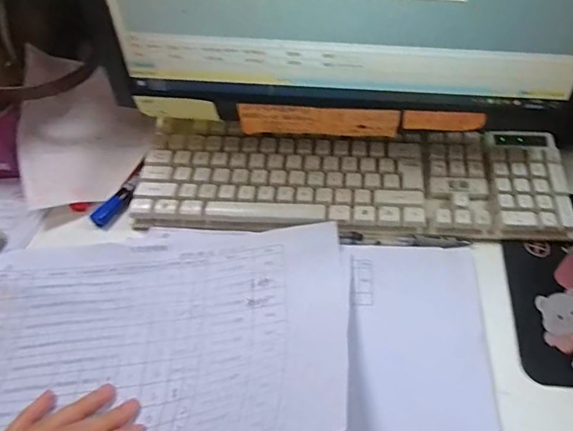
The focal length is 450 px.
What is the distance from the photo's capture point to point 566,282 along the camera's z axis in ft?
1.24

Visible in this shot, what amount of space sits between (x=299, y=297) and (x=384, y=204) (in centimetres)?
12.1

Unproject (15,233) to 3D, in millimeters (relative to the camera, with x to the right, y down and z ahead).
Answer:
(-250, 14, 472)

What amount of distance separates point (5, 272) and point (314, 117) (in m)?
0.30

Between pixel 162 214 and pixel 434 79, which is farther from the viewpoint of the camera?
pixel 162 214

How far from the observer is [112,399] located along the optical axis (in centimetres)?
35.9

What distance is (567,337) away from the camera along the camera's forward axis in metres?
0.35

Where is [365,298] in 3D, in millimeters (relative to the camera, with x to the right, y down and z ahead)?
(71, 71, 386)

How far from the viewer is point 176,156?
0.48m

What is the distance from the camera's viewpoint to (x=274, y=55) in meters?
0.39

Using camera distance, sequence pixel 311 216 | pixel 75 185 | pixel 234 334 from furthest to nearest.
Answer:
pixel 75 185 → pixel 311 216 → pixel 234 334

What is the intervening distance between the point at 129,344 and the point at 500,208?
0.35 meters

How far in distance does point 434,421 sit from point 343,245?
0.16 m

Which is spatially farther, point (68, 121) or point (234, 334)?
point (68, 121)

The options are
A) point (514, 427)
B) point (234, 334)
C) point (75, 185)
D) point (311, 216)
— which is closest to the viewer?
point (514, 427)

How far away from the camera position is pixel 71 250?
1.466 feet

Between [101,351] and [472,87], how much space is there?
1.265 feet

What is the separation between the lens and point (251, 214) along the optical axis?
1.440 ft

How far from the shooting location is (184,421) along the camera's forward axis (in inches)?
13.18

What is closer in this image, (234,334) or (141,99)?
(234,334)

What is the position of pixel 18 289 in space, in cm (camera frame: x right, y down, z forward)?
(-21.9, 5.9, 42.1)

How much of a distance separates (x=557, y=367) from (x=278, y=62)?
1.137 ft

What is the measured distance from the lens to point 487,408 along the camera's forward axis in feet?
1.04
